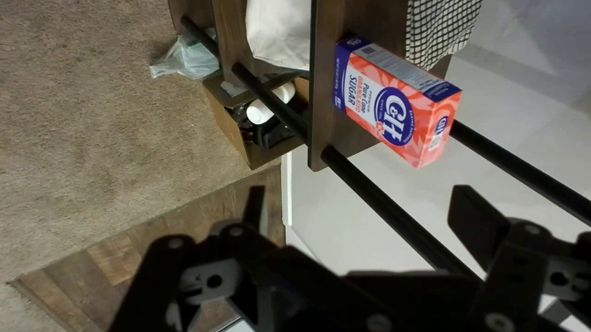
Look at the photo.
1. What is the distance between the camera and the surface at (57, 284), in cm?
About 135 centimeters
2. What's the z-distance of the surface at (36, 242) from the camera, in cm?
About 118 centimeters
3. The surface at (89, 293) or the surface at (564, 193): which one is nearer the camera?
The surface at (564, 193)
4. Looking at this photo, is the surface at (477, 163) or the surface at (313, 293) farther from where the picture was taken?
The surface at (477, 163)
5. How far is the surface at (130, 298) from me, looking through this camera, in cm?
About 8 centimeters
